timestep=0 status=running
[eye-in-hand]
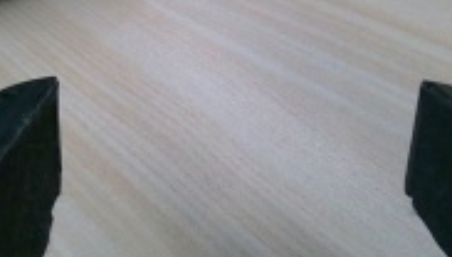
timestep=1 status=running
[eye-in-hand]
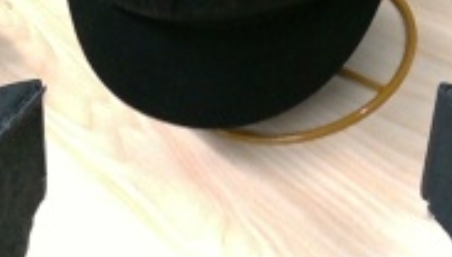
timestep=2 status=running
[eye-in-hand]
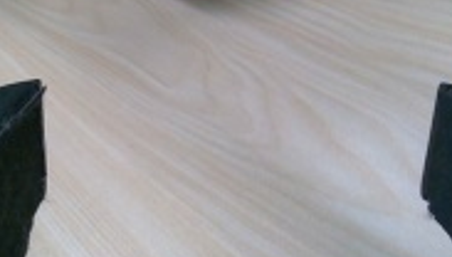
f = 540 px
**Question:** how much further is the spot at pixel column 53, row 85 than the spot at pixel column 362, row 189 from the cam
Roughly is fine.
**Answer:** 4 inches

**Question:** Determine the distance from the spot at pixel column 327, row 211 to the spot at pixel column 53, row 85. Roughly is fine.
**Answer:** 7 inches

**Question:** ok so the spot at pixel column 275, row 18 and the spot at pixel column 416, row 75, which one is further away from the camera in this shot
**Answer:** The spot at pixel column 275, row 18

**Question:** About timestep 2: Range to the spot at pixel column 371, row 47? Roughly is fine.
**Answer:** 10 inches

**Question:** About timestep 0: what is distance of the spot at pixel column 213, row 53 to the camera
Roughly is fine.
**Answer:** 7 inches

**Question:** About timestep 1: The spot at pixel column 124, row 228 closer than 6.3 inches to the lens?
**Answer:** No

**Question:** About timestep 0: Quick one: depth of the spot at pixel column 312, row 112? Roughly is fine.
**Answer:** 6 inches

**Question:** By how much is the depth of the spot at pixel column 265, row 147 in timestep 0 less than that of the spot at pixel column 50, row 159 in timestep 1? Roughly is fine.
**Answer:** 8 inches

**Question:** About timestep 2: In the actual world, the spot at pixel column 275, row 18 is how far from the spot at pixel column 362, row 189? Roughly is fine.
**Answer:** 4 inches

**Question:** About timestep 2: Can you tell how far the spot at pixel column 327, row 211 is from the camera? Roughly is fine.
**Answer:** 9 inches

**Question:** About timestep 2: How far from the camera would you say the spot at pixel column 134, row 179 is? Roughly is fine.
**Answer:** 10 inches

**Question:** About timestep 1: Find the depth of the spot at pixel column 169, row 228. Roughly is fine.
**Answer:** 12 inches

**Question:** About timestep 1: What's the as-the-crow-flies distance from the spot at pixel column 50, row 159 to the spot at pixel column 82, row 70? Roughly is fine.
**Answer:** 3 inches

